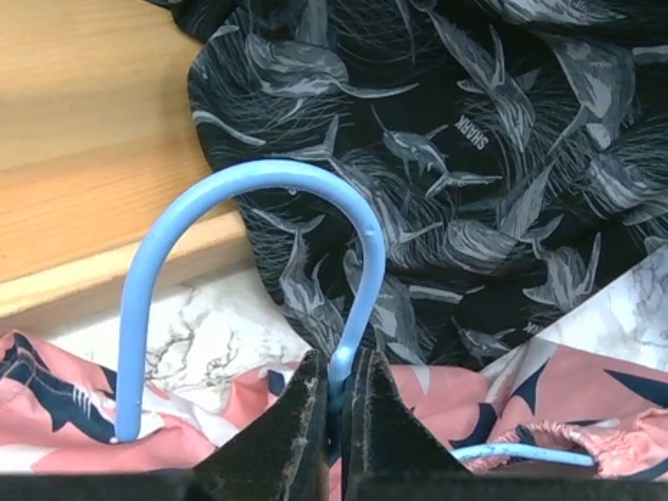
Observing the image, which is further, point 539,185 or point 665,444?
point 539,185

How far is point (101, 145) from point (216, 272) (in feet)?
0.334

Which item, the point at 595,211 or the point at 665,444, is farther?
the point at 595,211

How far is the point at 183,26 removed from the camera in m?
0.433

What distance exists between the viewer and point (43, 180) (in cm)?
36.7

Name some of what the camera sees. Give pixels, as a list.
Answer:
- hanger (250, 171)

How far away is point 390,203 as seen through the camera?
382 mm

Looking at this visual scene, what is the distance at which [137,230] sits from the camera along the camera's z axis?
37.6 centimetres

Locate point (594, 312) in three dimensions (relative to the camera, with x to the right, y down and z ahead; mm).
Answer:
(212, 50, 490)

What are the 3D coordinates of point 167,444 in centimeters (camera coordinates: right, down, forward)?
(-8.3, 9.7, 31.2)

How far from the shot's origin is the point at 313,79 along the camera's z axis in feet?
1.296

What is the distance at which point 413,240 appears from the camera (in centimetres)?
37.2

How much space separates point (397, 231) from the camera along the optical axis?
15.33 inches

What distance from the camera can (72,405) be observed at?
0.300 m

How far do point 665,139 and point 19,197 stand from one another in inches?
13.08

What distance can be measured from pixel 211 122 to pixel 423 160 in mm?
131

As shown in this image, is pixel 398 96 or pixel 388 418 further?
pixel 398 96

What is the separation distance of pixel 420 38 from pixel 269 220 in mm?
143
